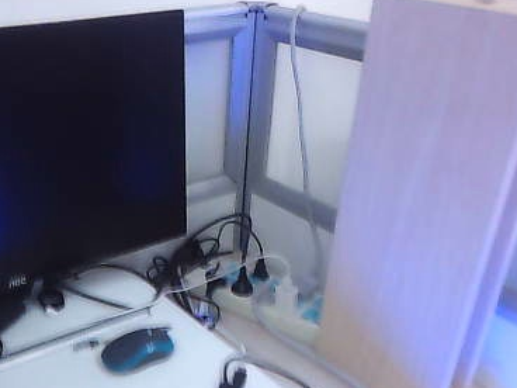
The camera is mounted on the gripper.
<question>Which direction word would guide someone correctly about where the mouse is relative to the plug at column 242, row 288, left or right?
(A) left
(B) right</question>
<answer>(A) left</answer>
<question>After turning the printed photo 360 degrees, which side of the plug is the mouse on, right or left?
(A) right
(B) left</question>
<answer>(B) left</answer>
